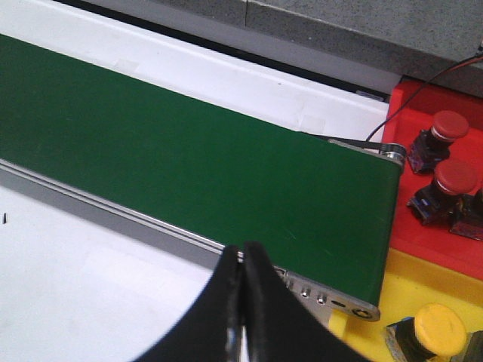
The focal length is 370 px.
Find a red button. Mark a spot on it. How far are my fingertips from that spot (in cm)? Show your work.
Where the fingertips would meet: pixel (248, 274), depth ≈ 11.7 cm
Red button: pixel (455, 176), depth ≈ 35.7 cm
Ahead = object depth - fingertip depth = 35.7 - 11.7 = 24.0 cm
Right of the fingertips ≈ 20.3 cm
Down from the fingertips ≈ -2.8 cm
Total distance = sqrt(ahead^2 + right^2 + down^2) = sqrt(24.0^2 + 20.3^2 + (-2.8)^2) = 31.6 cm
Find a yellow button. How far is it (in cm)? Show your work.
Pixel: (440, 329)
Opposite edges: (423, 346), (455, 314)
Span in pixels = sqrt((455 - 423)^2 + (346 - 314)^2) = 45 px
True span ≈ 3.6 cm
Depth = focal length * true span / span in pixels = 370 * 3.6 / 45 = 29.6 cm
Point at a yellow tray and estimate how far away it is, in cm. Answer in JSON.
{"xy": [416, 282], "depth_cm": 37.2}
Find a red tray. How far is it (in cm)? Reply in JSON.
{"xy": [432, 243], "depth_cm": 39.9}
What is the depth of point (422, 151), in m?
0.434
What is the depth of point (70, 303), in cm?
34.6
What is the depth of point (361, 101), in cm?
51.9
